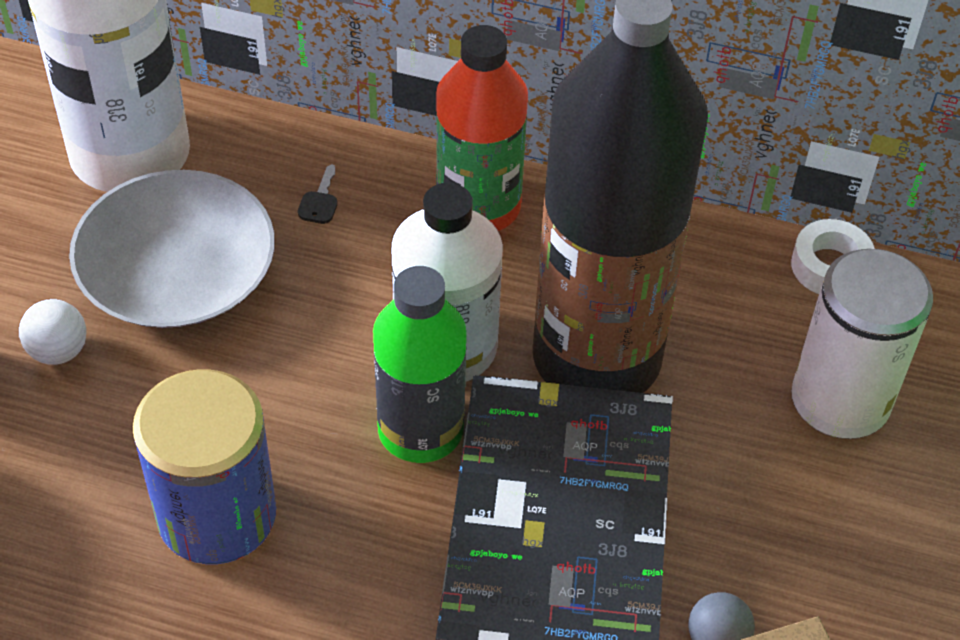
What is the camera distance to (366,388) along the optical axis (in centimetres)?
110.7

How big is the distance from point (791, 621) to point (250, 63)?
78.3 cm

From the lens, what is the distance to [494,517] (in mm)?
1016

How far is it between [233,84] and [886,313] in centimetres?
77.2

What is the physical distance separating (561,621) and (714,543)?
12.5cm

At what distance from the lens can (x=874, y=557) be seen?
3.410ft

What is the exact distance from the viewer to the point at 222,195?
3.867 ft

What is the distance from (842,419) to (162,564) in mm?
437

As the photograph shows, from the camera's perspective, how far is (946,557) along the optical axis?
1.040 meters

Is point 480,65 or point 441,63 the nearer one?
point 480,65

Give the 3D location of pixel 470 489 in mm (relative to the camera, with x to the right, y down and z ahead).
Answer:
(-6, 104, 1027)

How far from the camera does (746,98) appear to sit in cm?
139.5

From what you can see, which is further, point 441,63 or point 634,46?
point 441,63

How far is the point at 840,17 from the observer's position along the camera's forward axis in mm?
1300

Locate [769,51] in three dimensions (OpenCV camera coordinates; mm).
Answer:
(233, -216, 1348)

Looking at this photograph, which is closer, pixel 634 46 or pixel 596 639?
pixel 634 46

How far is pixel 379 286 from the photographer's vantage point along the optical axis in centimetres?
115.9

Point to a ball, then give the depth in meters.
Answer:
[52, 332], 1.082 meters
